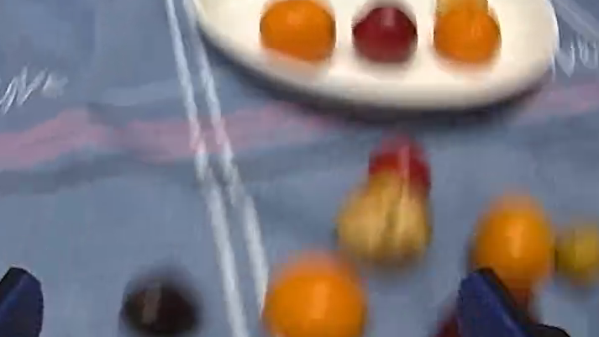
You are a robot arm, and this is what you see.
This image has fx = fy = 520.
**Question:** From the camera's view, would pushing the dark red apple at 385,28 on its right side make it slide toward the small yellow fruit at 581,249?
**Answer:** No.

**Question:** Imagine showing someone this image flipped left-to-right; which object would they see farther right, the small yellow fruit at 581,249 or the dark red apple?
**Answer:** The dark red apple.

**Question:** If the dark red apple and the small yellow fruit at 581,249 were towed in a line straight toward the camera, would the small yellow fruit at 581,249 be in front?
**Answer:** Yes.

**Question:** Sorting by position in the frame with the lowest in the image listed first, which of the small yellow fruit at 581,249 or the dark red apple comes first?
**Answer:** The small yellow fruit.

